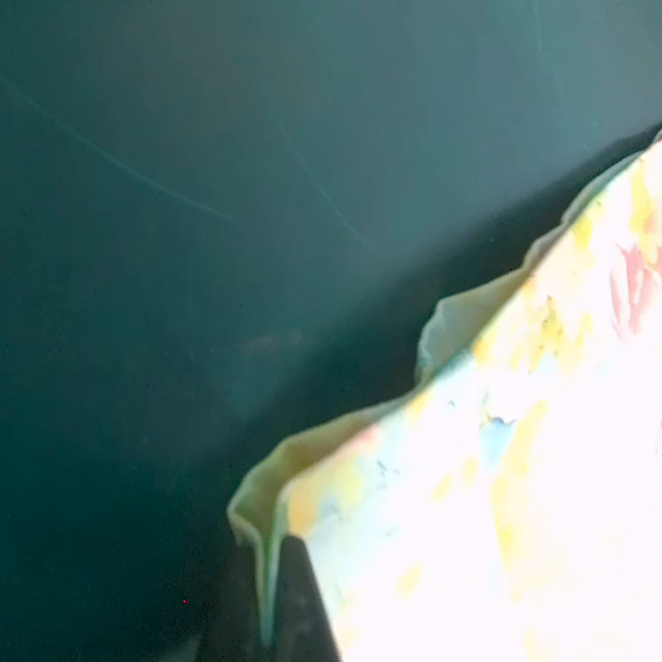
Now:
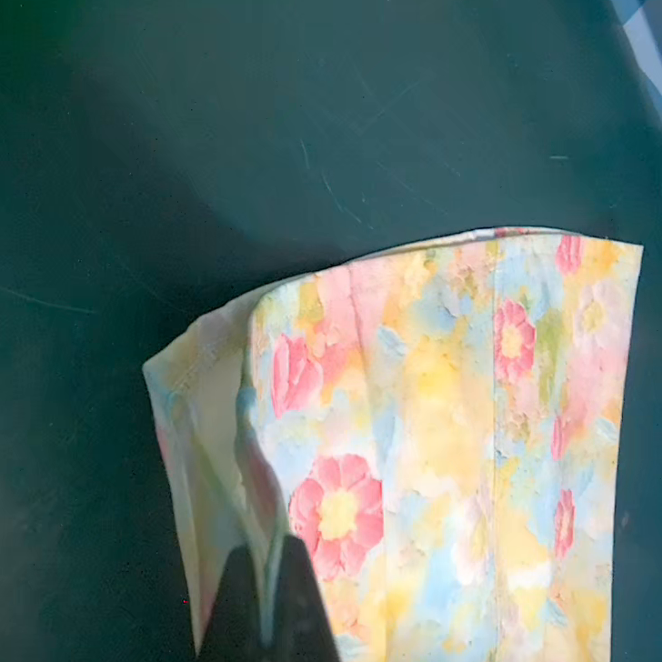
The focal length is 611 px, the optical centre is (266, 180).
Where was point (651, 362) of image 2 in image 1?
out of view
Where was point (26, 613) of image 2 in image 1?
out of view
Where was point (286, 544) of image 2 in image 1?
on the gripper
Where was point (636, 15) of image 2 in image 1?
out of view
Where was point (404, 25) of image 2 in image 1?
out of view
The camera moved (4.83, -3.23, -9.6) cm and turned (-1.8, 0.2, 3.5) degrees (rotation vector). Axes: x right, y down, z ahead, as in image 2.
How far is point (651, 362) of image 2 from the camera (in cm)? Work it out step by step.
Match in image 1: out of view, so can't triangulate
Estimated depth ≈ 48.9 cm
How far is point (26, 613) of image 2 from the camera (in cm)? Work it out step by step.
Match in image 1: out of view, so can't triangulate
Estimated depth ≈ 17.7 cm
